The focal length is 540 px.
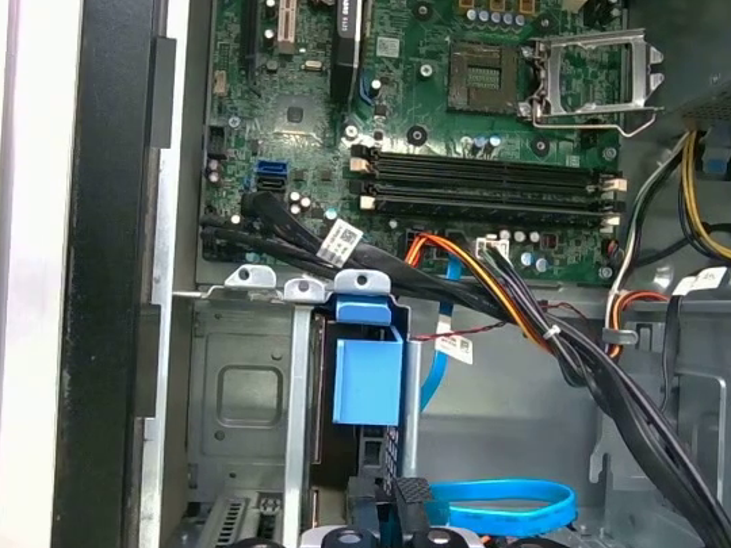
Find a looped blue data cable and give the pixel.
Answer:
(502, 506)

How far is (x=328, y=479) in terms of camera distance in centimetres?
16.7

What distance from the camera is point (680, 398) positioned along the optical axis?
0.894 feet

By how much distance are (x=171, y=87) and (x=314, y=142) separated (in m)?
0.161

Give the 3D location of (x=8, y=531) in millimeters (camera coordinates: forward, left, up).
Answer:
(297, 207, -149)

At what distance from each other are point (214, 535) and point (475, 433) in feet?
0.538

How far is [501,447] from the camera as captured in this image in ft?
1.084

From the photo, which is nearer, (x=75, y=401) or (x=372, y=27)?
(x=75, y=401)

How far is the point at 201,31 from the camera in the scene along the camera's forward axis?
0.280 m

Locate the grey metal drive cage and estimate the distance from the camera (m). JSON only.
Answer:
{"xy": [245, 398], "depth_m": 0.311}

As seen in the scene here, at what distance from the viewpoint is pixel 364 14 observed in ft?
0.829

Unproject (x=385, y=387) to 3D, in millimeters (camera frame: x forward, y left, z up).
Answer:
(166, -6, -35)

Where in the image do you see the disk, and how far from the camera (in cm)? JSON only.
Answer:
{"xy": [368, 382], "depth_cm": 16.5}

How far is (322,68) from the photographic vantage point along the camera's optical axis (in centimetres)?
31.3

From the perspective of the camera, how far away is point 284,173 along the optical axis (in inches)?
11.83

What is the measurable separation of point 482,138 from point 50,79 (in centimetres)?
25.7

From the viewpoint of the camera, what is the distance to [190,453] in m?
0.303

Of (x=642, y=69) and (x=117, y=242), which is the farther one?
(x=642, y=69)

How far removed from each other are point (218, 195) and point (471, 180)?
0.469 ft

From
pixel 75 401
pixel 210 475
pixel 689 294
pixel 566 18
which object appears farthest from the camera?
pixel 566 18
